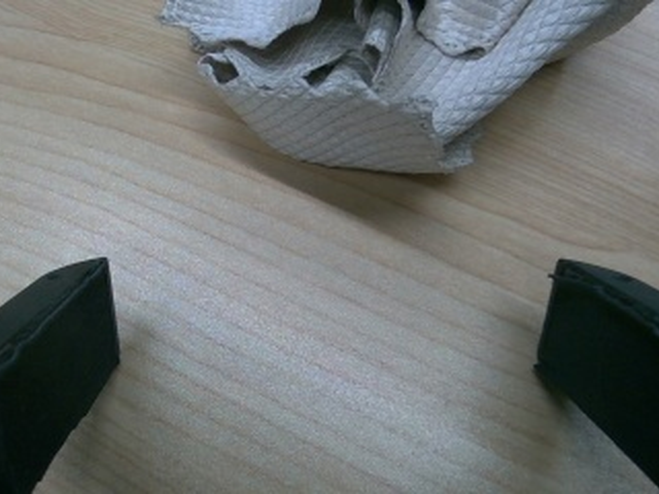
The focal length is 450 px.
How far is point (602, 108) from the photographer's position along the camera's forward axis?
133 mm

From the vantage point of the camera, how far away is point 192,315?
0.319 feet

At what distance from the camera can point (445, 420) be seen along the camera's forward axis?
0.092 metres

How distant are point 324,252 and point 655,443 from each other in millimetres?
67

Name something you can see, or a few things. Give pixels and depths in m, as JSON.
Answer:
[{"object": "cloth", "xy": [398, 71], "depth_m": 0.108}]

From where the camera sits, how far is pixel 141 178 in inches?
4.42

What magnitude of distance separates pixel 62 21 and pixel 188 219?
0.090 metres

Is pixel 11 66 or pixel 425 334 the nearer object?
pixel 425 334

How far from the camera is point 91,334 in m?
0.072

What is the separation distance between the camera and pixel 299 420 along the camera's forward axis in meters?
0.089

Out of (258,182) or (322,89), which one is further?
(258,182)

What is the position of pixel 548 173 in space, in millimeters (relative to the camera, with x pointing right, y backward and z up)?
(56, -121, 19)

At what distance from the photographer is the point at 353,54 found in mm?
115

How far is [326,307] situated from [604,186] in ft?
0.260

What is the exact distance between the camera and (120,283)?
0.325ft

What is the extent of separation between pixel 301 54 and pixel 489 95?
47mm

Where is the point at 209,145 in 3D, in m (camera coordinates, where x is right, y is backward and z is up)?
(-0.033, -0.119, 0.028)
